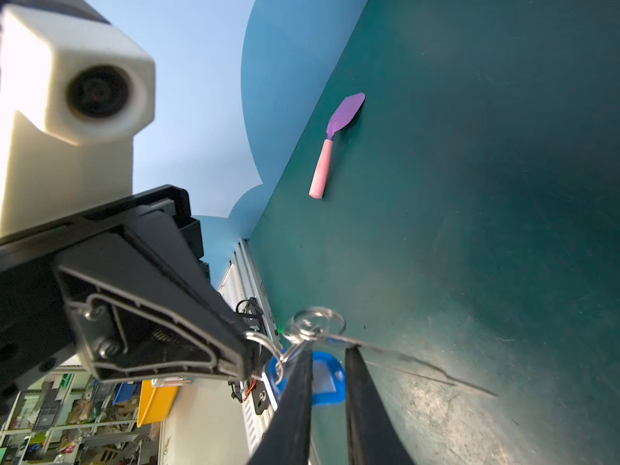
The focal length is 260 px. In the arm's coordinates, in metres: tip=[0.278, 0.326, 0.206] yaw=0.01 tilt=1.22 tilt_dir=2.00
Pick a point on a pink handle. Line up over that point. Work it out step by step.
Pink handle: pixel (321, 168)
Going straight down, the gripper lands at: (507, 373)
Gap right in the picture ≈ -0.192 m
Gap up in the picture ≈ 0.309 m
Picture right, in the arm's axes = (cos(yaw), sin(yaw)) = (cos(0.01), sin(0.01)) = (1.000, 0.010)
Picture up, in the arm's axes = (-sin(yaw), cos(yaw)) = (-0.010, 1.000)
Move = gap right × picture right + gap up × picture up = -0.192 × (1.000, 0.010) + 0.309 × (-0.010, 1.000) = (-0.195, 0.307) m
Target = tip + move = (0.278, 0.326) + (-0.195, 0.307) = (0.083, 0.633) m
Distance to move = √((-0.195)² + 0.307²) = 0.364 m
Lined up to begin with (within 0.02 m)? 0.364 ≥ 0.02, so no
